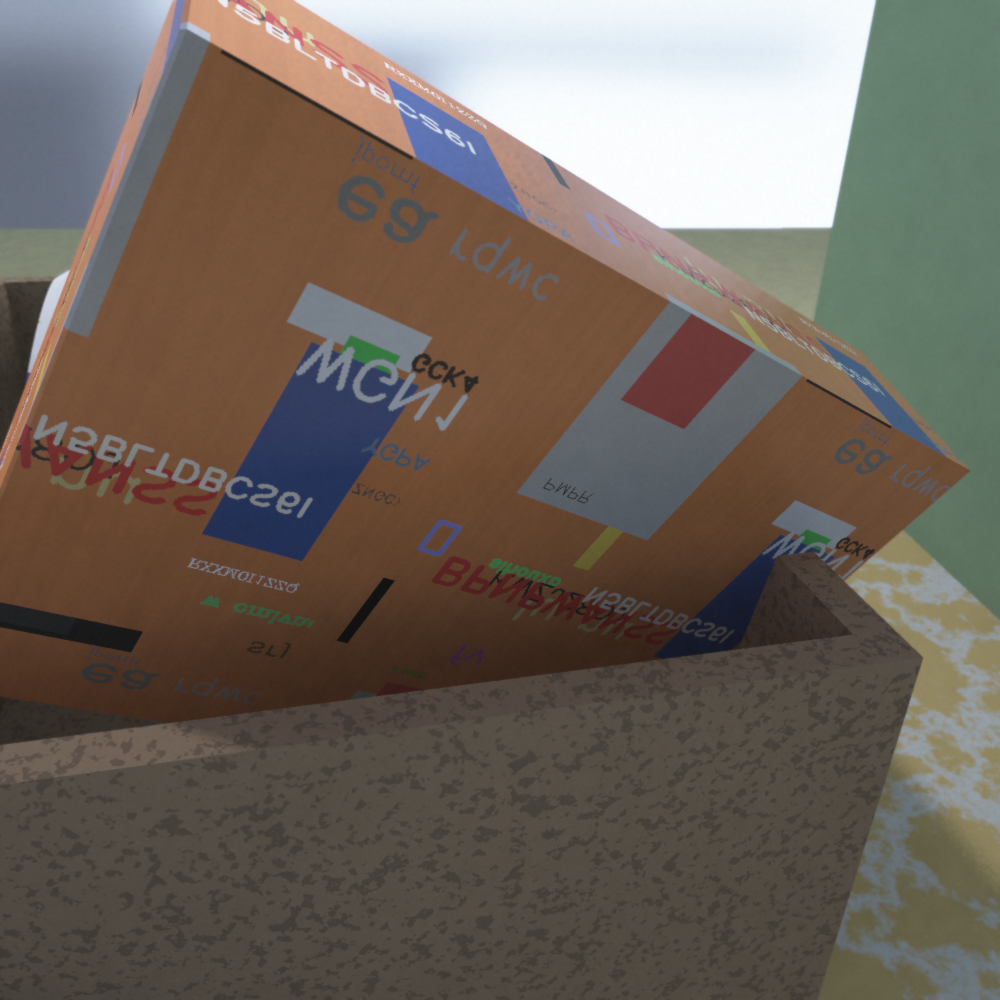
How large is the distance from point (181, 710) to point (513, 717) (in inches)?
3.94

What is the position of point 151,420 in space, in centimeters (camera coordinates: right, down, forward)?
(-6.8, -1.5, 17.0)

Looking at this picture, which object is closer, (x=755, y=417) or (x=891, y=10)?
(x=755, y=417)

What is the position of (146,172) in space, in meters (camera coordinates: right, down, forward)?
(-0.056, -0.052, 0.139)

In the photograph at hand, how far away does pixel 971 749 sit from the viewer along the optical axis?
41.7cm

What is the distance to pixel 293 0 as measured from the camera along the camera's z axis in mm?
178

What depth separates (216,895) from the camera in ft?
0.617

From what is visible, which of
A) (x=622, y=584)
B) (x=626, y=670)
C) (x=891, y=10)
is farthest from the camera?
(x=891, y=10)

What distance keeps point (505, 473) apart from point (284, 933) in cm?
11.5

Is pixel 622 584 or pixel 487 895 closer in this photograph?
pixel 487 895

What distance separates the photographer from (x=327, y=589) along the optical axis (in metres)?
0.213

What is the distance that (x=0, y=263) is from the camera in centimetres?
379.6

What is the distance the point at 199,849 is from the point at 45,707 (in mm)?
291

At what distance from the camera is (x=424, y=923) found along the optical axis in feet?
0.680

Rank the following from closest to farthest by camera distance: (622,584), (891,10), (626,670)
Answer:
(626,670) < (622,584) < (891,10)

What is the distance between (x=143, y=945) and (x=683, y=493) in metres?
0.159

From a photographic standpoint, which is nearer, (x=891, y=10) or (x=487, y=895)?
(x=487, y=895)

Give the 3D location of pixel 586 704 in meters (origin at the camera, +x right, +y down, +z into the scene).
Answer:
(0.018, 0.043, 0.186)

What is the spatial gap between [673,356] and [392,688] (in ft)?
0.399

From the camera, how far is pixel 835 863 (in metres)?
0.233

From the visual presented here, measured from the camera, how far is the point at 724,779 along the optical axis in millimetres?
207

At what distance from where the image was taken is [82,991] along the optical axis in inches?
7.58
